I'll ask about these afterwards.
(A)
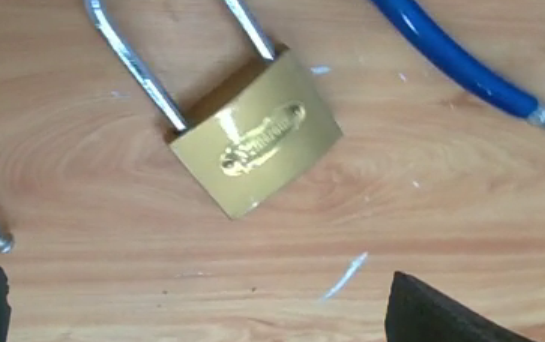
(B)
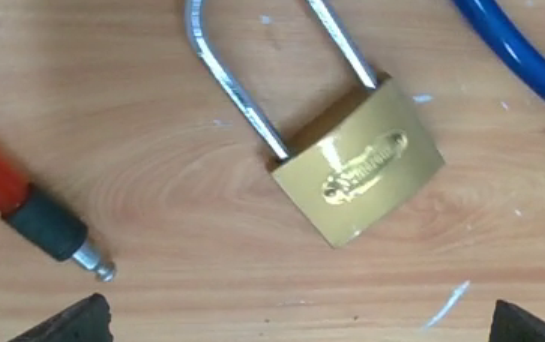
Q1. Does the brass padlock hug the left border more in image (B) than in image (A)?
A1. no

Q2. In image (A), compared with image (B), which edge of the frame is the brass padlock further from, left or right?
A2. right

